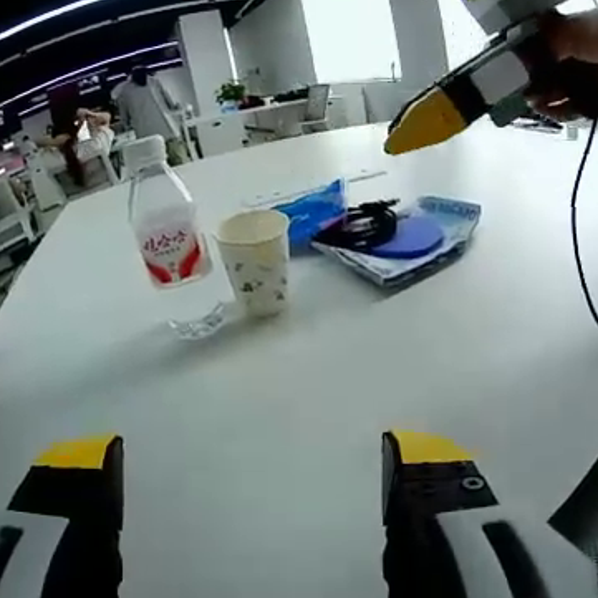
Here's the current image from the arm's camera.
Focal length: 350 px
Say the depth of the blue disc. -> Looks like 371mm.
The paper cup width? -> Best guess: 53mm.
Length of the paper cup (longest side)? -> It comes to about 98mm.
